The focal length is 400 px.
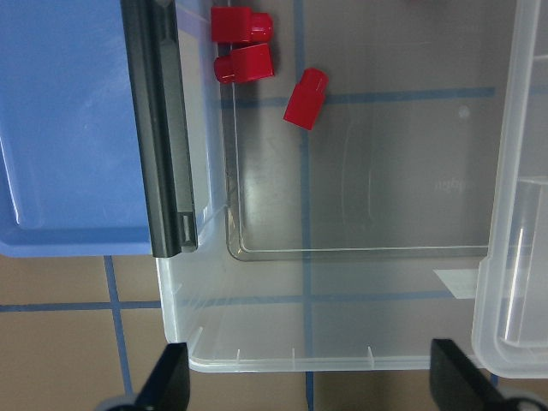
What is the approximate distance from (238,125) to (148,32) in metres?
0.188

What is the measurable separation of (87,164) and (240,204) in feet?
0.577

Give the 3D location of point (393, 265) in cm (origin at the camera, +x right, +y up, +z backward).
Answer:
(13.8, -6.9, -46.8)

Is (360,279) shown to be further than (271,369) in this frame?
Yes

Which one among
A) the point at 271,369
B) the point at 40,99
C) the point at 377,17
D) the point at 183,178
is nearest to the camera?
the point at 183,178

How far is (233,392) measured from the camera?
0.520m

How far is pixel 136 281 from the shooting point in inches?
18.94

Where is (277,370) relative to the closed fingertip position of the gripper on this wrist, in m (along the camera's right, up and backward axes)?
(-0.011, -0.069, -0.147)

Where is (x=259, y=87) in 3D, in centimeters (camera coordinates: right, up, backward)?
(-1.8, 12.6, -42.0)

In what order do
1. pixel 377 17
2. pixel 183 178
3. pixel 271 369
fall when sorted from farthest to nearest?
pixel 377 17 > pixel 271 369 > pixel 183 178

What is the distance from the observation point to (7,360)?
514mm

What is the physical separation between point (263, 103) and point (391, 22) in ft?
0.501

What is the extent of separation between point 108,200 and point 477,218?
0.421 m

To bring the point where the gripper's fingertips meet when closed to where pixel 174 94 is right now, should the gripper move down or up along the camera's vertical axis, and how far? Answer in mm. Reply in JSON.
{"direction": "up", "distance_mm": 132}

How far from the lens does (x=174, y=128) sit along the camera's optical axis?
26.7cm

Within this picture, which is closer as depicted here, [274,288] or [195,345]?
[195,345]

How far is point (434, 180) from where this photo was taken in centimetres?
44.1

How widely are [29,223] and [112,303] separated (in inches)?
5.29

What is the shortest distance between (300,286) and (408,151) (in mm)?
199

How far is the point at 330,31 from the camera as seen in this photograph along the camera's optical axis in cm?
40.4

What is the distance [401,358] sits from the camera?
1.018 feet

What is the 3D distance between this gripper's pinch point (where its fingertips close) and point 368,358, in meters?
0.172

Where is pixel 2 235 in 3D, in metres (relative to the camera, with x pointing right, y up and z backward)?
(-0.308, -0.031, -0.446)

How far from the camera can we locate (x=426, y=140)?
16.95 inches

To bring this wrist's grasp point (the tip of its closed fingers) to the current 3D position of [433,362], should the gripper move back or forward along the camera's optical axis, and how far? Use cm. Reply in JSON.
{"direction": "back", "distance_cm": 1.9}

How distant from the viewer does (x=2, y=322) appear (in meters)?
0.500

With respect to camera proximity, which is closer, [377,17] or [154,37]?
[154,37]
